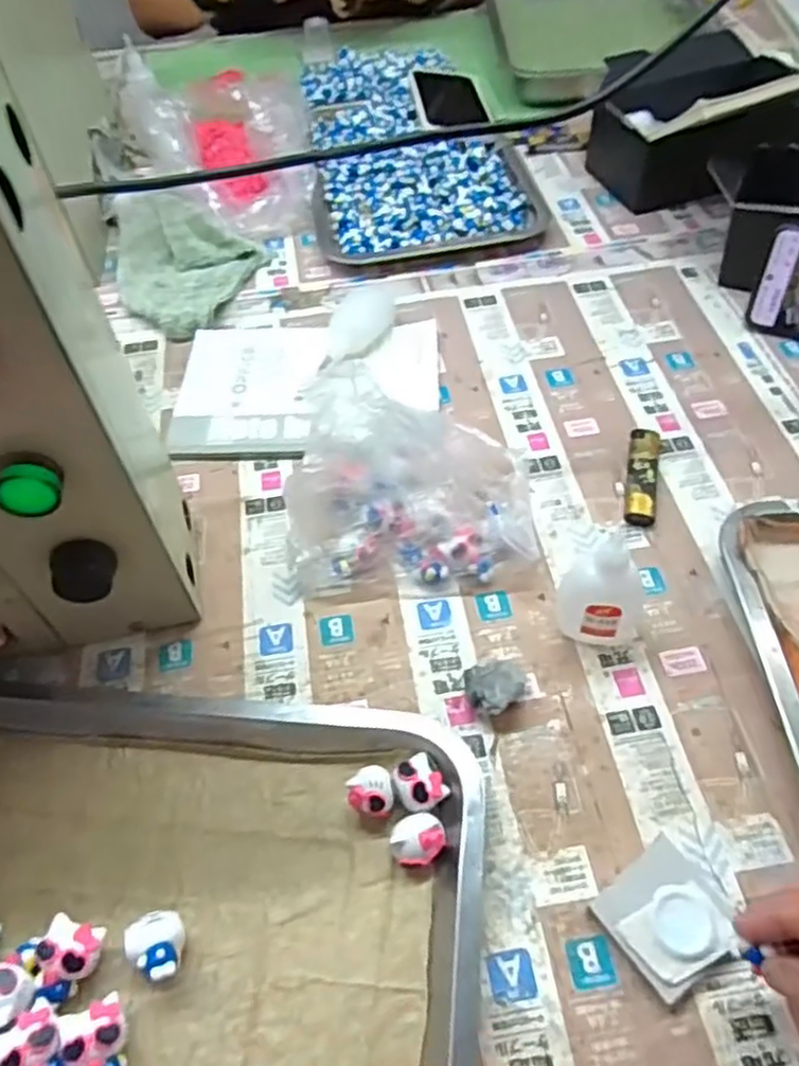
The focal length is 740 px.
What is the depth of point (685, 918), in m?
0.32
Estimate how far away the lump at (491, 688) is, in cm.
40.7
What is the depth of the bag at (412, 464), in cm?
45.2
